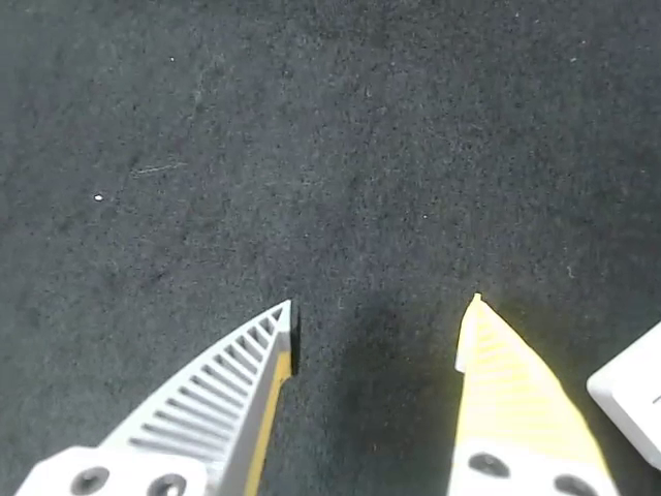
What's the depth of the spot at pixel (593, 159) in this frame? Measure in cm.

15.2 centimeters

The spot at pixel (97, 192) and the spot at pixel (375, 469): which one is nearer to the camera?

the spot at pixel (375, 469)

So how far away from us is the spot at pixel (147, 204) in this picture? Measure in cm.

16.8 centimeters

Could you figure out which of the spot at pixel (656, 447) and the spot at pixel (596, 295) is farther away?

the spot at pixel (596, 295)

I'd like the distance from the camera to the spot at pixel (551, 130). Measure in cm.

15.6 centimeters

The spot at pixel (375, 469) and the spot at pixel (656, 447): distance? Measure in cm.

7.4 centimeters

